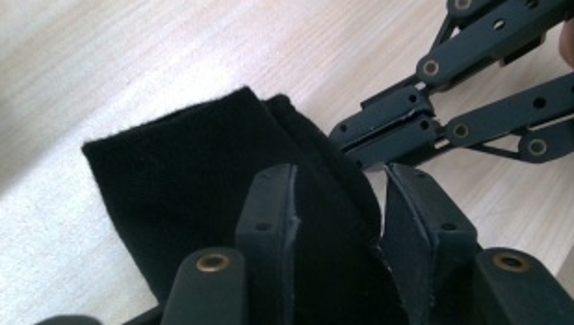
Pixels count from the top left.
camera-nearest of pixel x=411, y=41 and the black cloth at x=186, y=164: The black cloth at x=186, y=164.
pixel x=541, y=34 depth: 5.1 inches.
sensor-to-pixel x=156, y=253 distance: 5.0 inches.
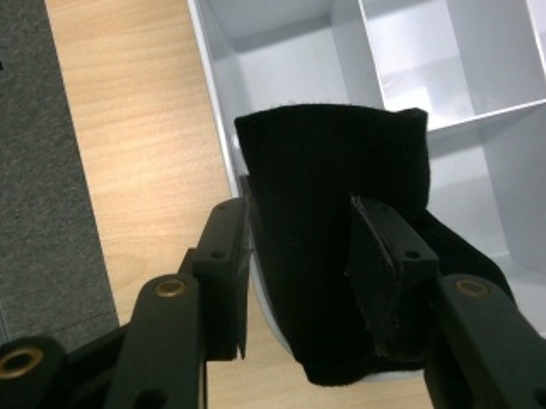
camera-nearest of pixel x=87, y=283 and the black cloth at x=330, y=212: The black cloth at x=330, y=212.
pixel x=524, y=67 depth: 6.0 inches.
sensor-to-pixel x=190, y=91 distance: 8.1 inches.
